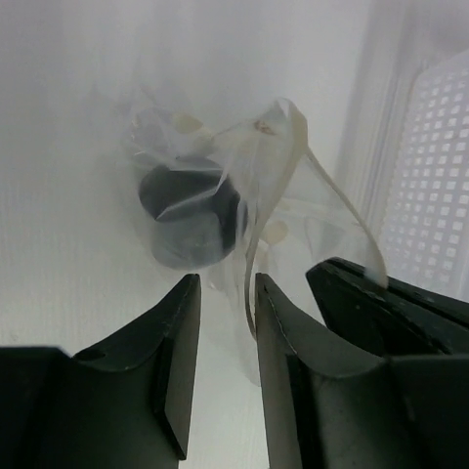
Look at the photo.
Operator check: the white basket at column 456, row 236 left or right of TCP?
Answer:
From what I can see, right.
I need the approach-axis distance from the fingertips to the white basket.
Answer:
It's 10.3 centimetres.
